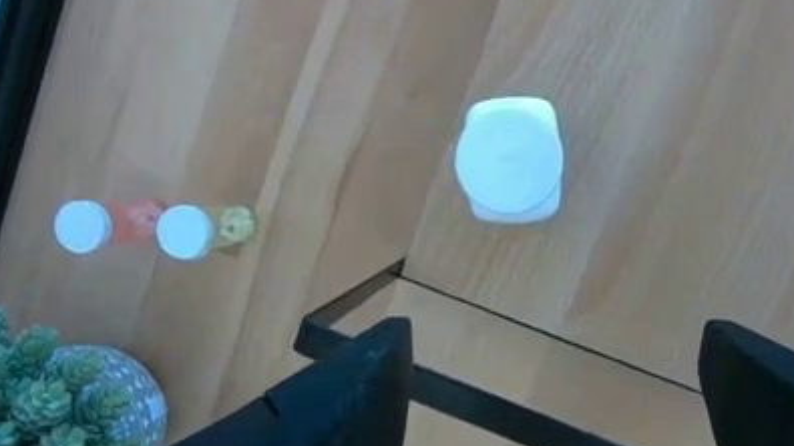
[request] What's the grasp width for the white cap at pixel [81, 221] in cm?
[reply] 2.9 cm
[request] If I'm looking through this camera, how far away is the white cap at pixel [81, 221] in cm?
[reply] 32.7 cm
